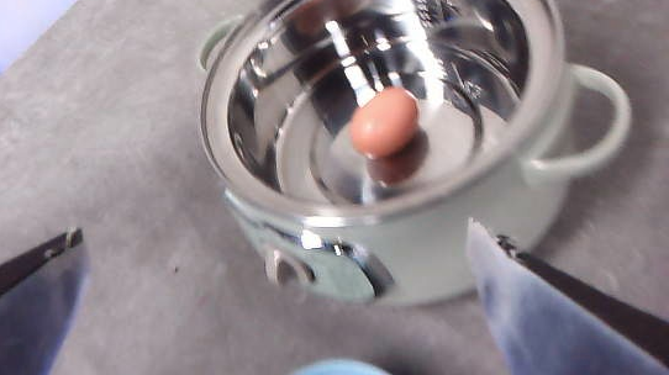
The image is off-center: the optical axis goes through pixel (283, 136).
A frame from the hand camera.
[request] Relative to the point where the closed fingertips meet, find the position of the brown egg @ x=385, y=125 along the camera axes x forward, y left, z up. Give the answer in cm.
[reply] (25.5, -7.1, 3.4)
